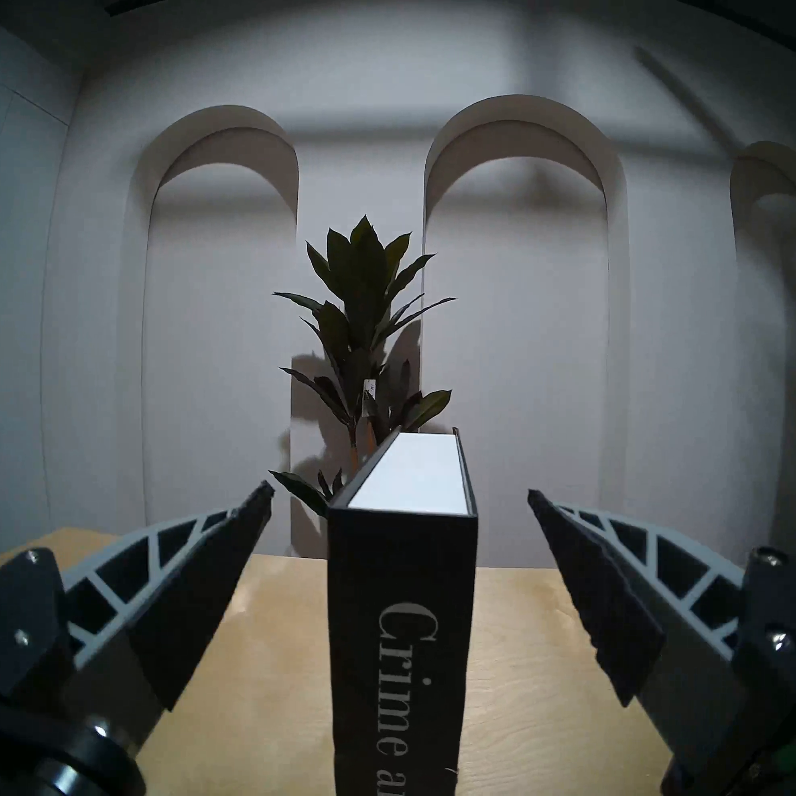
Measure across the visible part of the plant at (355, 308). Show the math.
Actual span ≈ 69.9 cm
Endpoints: (312, 245), (430, 419)
Span in pixels = √((430 - 312)² + (419 - 245)²) = 210 px
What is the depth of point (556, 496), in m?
1.640
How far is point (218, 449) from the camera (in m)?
1.698
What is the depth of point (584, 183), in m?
1.588
